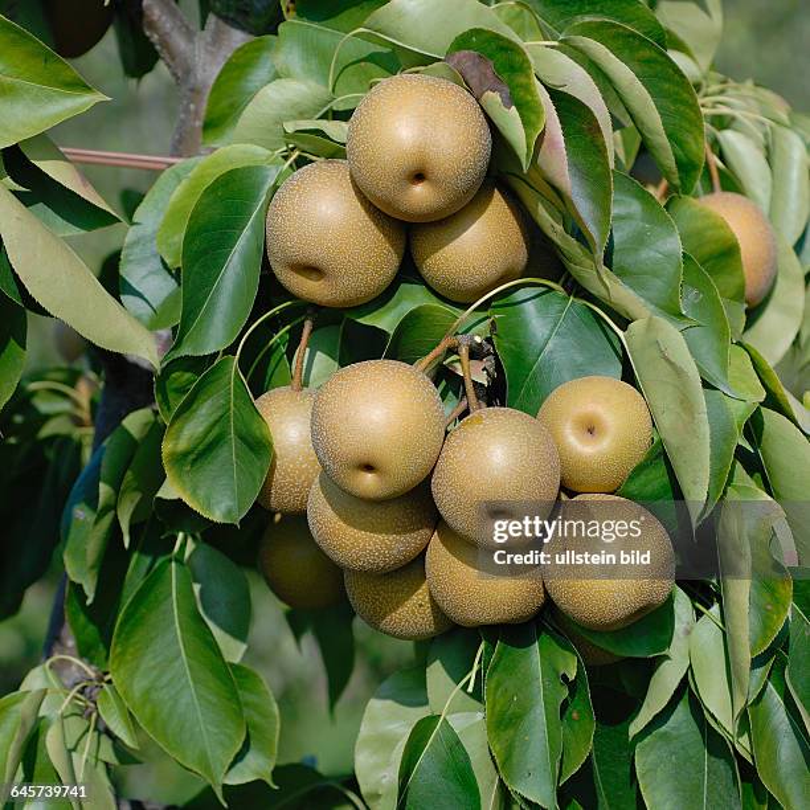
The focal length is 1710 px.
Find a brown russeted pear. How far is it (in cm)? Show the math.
Position in the image: (331, 238)
Opposite edges: (289, 178), (373, 297)
Size in pixels = √((373 - 289)² + (297 - 178)²) = 146 px
Real size ≈ 7.3 cm
Distance from the camera = focal length × real size / size in pixels = 1710 × 7.3 / 146 = 85.5 cm
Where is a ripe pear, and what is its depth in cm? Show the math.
Position in the image: (418, 147)
Opposite edges: (396, 76), (440, 219)
Size in pixels = √((440 - 396)² + (219 - 76)²) = 150 px
Real size ≈ 7.2 cm
Distance from the camera = focal length × real size / size in pixels = 1710 × 7.2 / 150 = 82.1 cm
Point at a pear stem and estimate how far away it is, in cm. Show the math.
Position in the image: (302, 352)
Opposite edges: (294, 389), (310, 311)
Size in pixels = √((310 - 294)² + (389 - 311)²) = 80 px
Real size ≈ 4.1 cm
Distance from the camera = focal length × real size / size in pixels = 1710 × 4.1 / 80 = 87.6 cm
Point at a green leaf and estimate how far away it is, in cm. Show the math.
Position in the image: (176, 674)
Opposite edges: (144, 581), (219, 788)
Size in pixels = √((219 - 144)² + (788 - 581)²) = 220 px
Real size ≈ 12.1 cm
Distance from the camera = focal length × real size / size in pixels = 1710 × 12.1 / 220 = 94.0 cm
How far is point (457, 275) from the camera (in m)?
0.859
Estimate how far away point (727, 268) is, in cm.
94.0
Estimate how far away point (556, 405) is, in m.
0.831
